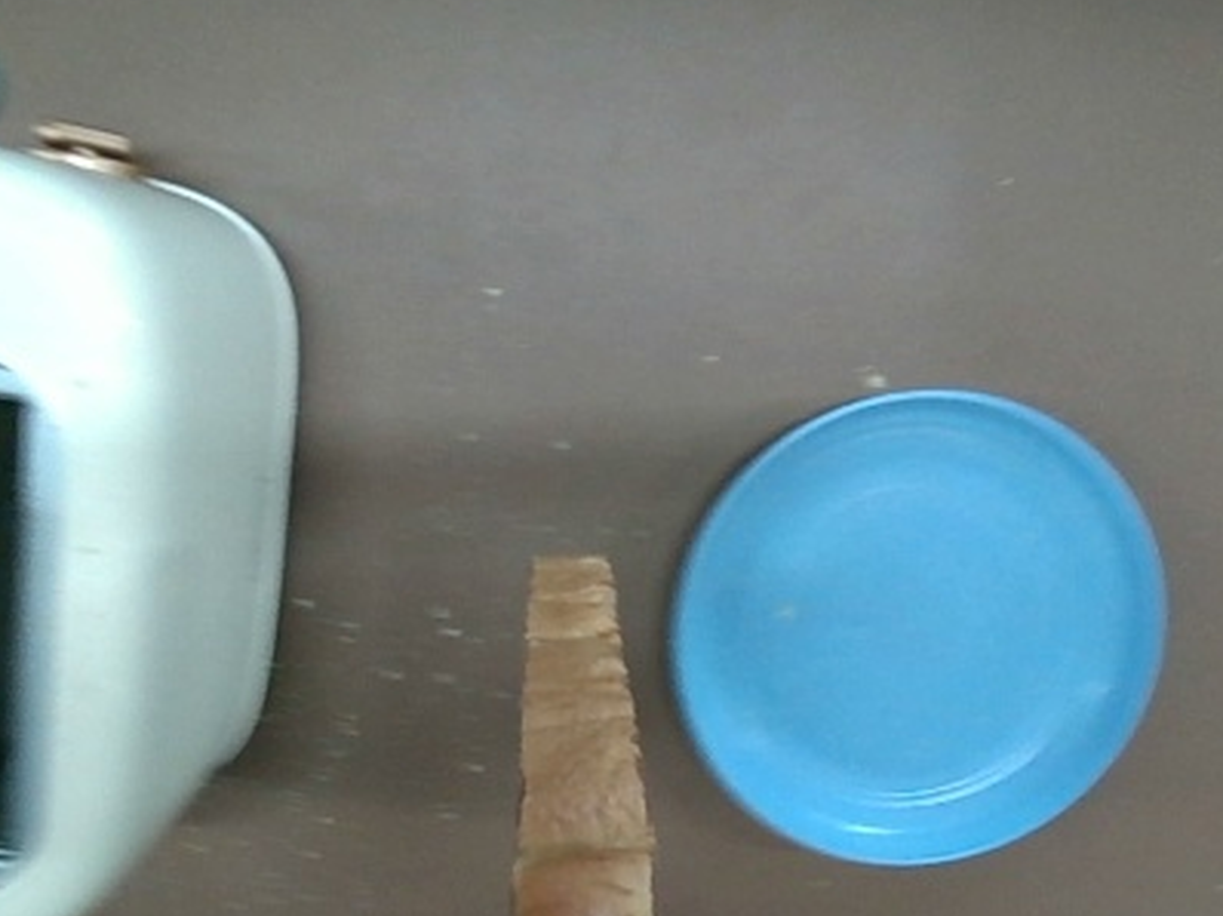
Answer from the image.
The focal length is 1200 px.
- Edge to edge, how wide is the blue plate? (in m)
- approximately 0.201 metres
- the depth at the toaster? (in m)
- approximately 0.295 metres
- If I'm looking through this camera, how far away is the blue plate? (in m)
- approximately 0.492 metres
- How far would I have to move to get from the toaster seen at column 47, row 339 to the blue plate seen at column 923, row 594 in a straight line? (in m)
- approximately 0.335 metres
